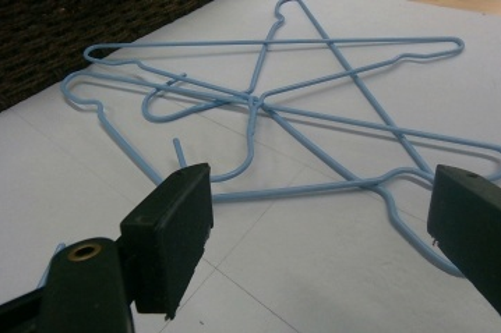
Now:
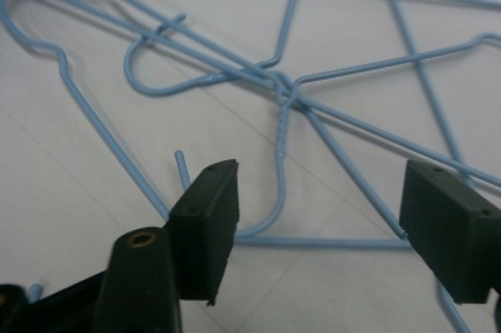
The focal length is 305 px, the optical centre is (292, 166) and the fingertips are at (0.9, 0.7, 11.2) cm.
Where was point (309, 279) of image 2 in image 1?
[279, 219]
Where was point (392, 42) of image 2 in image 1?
[334, 67]
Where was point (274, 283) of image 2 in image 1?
[251, 226]
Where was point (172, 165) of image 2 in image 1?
[172, 159]
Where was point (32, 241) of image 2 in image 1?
[63, 218]
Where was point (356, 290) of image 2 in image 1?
[319, 222]
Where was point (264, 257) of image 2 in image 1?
[242, 208]
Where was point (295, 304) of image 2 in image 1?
[268, 238]
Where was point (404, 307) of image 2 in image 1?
[360, 229]
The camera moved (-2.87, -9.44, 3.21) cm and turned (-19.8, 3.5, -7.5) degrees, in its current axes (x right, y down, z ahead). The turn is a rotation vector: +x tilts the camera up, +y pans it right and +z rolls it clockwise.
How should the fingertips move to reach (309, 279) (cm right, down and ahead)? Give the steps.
In image 1: (279, 219)
Lens distortion: small
Without the rotation = (279, 219) rotated by (19.8, -3.5, 7.5) degrees = (260, 109)
Disparity in y = 109 - 279 = -170 px
Pixels from centre = 109 - 166 = -57 px
Depth = (focal length * move down - pixels from centre * move ahead) / disparity = (305 * (-9.44) - (-57) * 3.21) / (-170) = (-2879.2 - (-182.97)) / (-170) = -2696.23 / (-170) = 15.9 cm
Right of the camera = (x - centre x) * depth / focal length = (309 - 292) * 15.9 / 305 = 0.9 cm
Down from the camera = (y - centre y) * depth / focal length = (279 - 166) * 15.9 / 305 = 5.9 cm
From the fingertips = (right, down, depth) - fingertips = (0.9, 5.9, 15.9) - (0.9, 0.7, 11.2) = (0.0, 5.2, 4.7) cm
Between the fingers? no
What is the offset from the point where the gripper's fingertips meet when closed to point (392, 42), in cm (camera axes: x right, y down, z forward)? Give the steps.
In image 1: (334, 67)
Lens distortion: small
Without the rotation = (334, 67) rotated by (19.8, -3.5, 7.5) degrees = (344, -61)
Disparity in y = -61 - 42 = -103 px
Pixels from centre = -61 - 166 = -227 px
Depth = (focal length * move down - pixels from centre * move ahead) / disparity = (305 * (-9.44) - (-227) * 3.21) / (-103) = (-2879.2 - (-728.67)) / (-103) = -2150.53 / (-103) = 20.9 cm
Right of the camera = (x - centre x) * depth / focal length = (392 - 292) * 20.9 / 305 = 6.9 cm
Down from the camera = (y - centre y) * depth / focal length = (42 - 166) * 20.9 / 305 = -8.5 cm
From the fingertips = (right, down, depth) - fingertips = (6.9, -8.5, 20.9) - (0.9, 0.7, 11.2) = (6.0, -9.2, 9.7) cm
Between the fingers? no
